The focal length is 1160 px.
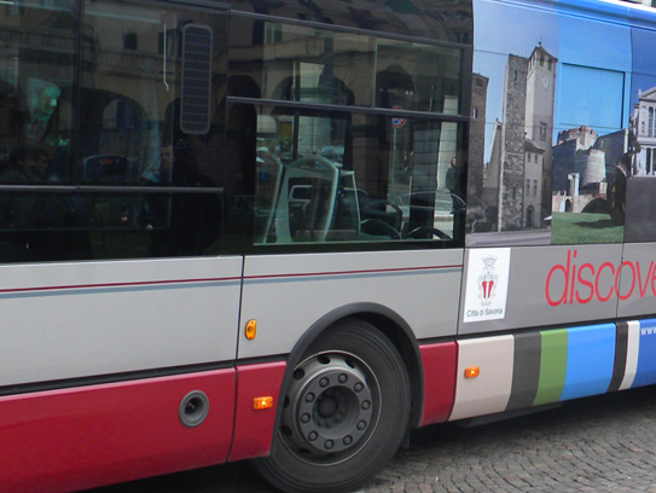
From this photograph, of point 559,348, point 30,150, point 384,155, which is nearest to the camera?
point 30,150

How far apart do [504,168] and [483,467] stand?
5.47ft

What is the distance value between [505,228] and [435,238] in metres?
0.56

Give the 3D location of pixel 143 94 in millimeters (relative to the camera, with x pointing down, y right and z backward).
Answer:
(-637, -774, -4826)

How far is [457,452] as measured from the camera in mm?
6828

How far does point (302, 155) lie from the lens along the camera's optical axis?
214 inches

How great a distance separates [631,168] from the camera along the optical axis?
7.18 m

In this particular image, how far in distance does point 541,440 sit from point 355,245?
7.43 ft

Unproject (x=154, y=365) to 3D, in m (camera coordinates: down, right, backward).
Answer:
(0.50, -0.74, -4.93)

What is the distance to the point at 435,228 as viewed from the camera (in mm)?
6049

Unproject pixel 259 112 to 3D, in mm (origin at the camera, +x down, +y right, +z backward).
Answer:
(-608, -313, -5242)

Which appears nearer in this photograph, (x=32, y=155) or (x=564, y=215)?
(x=32, y=155)

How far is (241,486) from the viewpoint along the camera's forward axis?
5851 mm

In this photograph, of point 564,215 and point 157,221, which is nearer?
point 157,221

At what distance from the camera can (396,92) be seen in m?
5.82

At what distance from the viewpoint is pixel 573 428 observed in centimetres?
755

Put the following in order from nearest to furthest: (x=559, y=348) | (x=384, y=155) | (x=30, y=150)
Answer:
1. (x=30, y=150)
2. (x=384, y=155)
3. (x=559, y=348)

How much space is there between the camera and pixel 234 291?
519 cm

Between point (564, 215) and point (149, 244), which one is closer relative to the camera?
point (149, 244)

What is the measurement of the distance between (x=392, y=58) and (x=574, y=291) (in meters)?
1.99

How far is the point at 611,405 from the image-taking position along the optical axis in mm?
8309

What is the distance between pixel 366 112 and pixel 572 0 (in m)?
1.78

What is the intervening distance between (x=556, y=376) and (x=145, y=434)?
2843 millimetres
